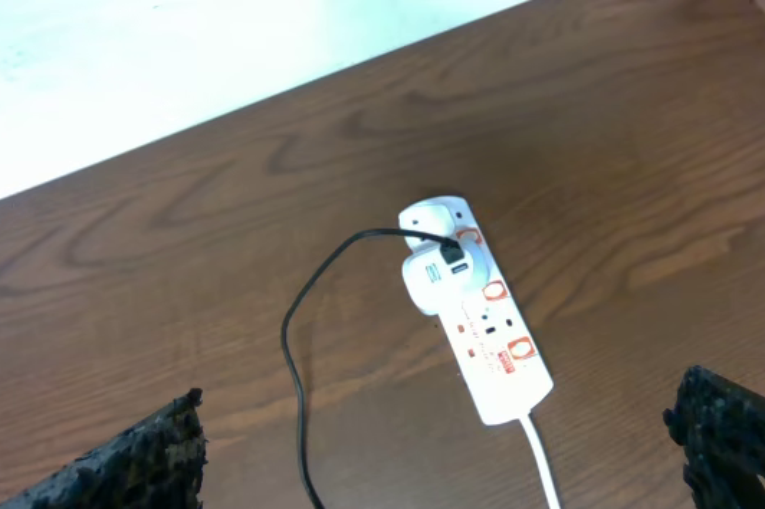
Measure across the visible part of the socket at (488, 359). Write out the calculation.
Physical span ≈ 6.9 cm
Endpoints: (461, 373), (532, 338)
Span in the image = sqrt((532 - 461)^2 + (373 - 338)^2) = 79 px
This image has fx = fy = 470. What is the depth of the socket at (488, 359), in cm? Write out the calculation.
Depth = focal length * physical span / span in the image = 470 * 6.9 / 79 = 41.1 cm
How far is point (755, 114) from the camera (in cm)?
48.4
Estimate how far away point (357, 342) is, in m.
0.43
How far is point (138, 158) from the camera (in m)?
0.53
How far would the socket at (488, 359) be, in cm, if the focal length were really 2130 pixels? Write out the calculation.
Depth = focal length * physical span / span in the image = 2130 * 6.9 / 79 = 186.0 cm
